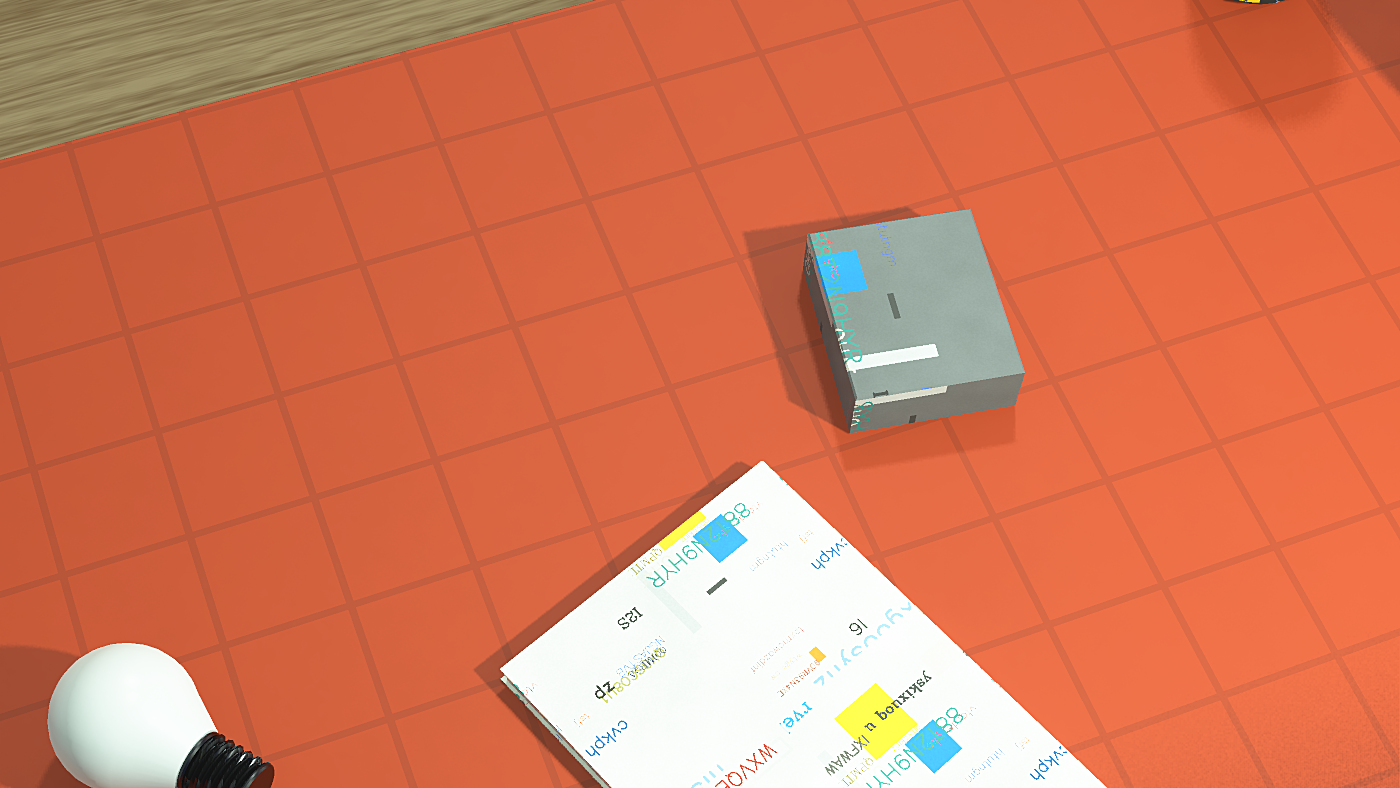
Prompt: What is the distance between the camera and the spot at (883, 766)? In mm, please.
Response: ~895 millimetres.

Prompt: Range to the box at (911, 320)? In mm, please.
Response: ~978 millimetres.

Prompt: The bulb at (143, 726) — depth? In mm, please.
Response: ~850 millimetres.

Prompt: Not the pixel distance, the real one: how far is the box at (911, 320) from the bulb at (143, 726)? In mm, please.
Response: ~348 millimetres.

Prompt: what is distance of the spot at (631, 716) to the camera
In mm, please.
Response: ~902 millimetres.

Prompt: Estimate how far from the lens the spot at (1279, 365) is. In mm, please.
Response: ~1007 millimetres.

